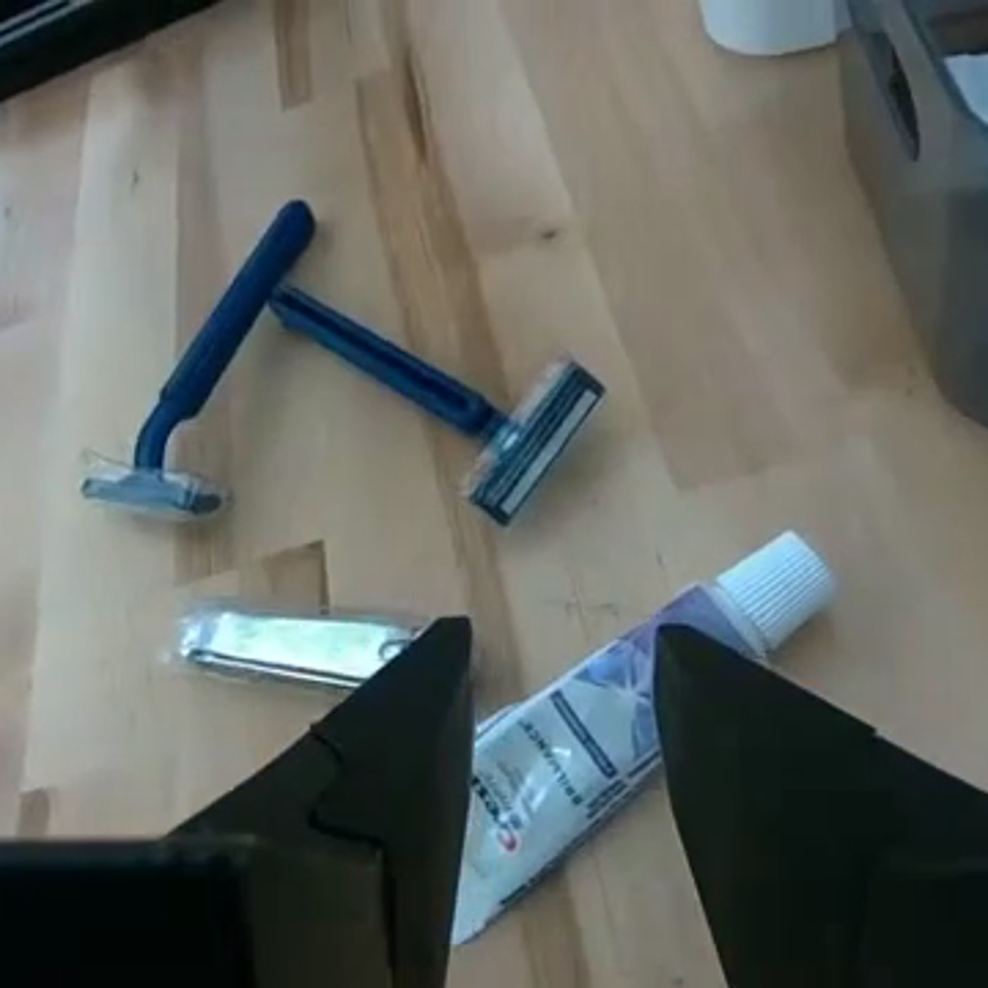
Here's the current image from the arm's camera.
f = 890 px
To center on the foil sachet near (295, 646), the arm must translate left.
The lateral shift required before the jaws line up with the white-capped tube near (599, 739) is 0.5 inches right.
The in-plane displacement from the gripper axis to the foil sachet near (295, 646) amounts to 2.1 inches left and 1.8 inches down.
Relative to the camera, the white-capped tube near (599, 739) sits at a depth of 6.6 inches.
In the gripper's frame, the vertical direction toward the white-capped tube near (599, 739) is down.
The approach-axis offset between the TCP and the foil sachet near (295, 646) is 3.3 inches.
